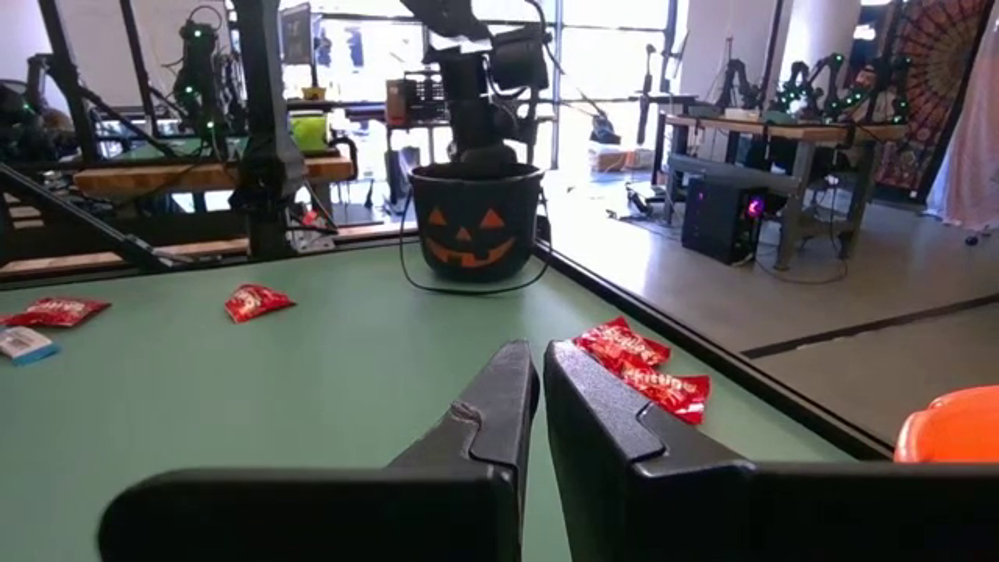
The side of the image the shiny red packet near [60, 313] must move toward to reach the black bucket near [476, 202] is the right.
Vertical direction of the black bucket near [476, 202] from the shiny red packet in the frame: up
